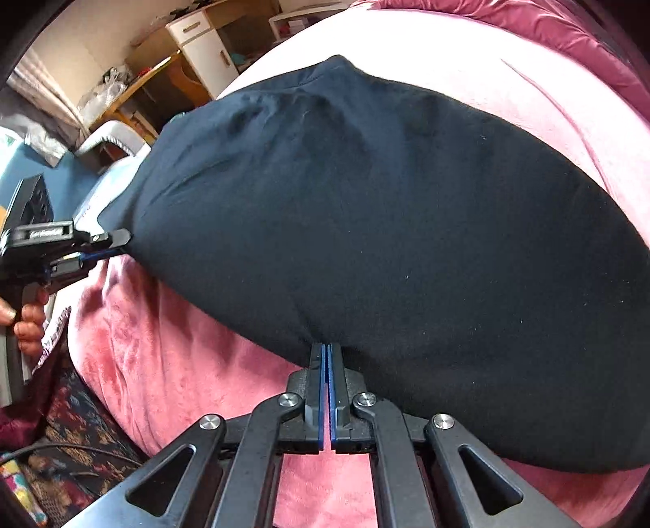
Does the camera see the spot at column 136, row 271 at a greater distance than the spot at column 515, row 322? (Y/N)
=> Y.
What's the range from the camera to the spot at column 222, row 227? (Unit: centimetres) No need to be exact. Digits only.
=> 16
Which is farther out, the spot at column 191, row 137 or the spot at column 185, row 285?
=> spot at column 191, row 137
